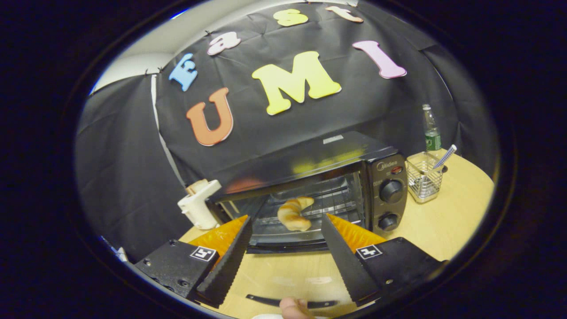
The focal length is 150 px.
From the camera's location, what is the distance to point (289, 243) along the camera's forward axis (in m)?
0.26

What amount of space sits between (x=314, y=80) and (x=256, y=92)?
0.904 ft

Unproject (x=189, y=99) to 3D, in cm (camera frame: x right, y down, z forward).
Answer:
(-58.3, -44.4, 64.7)

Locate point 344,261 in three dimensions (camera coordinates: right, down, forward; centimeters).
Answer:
(4.2, 7.8, 7.0)

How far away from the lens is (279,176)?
0.23 meters

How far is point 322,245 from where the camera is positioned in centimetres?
23.1

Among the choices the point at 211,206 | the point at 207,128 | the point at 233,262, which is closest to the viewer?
the point at 233,262

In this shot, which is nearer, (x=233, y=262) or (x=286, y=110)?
(x=233, y=262)

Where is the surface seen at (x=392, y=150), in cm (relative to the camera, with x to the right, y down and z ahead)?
(14.1, -1.8, 14.7)

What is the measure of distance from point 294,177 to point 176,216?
0.94 m

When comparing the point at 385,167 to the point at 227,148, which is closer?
the point at 385,167

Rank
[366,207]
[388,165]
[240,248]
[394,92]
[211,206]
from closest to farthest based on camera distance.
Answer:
[240,248] < [388,165] < [366,207] < [211,206] < [394,92]

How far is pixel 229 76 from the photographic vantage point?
584 millimetres

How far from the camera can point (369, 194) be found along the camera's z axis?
0.554 feet

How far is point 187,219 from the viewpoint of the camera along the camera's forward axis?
0.71 m

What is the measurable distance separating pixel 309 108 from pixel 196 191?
62.5 cm

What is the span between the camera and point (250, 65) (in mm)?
556

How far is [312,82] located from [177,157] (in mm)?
932

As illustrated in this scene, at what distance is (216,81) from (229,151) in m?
0.46

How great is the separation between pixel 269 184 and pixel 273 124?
18.23 inches

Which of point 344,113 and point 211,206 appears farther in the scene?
point 344,113

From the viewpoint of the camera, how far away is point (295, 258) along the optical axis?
0.785 feet

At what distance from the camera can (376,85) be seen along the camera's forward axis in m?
0.44
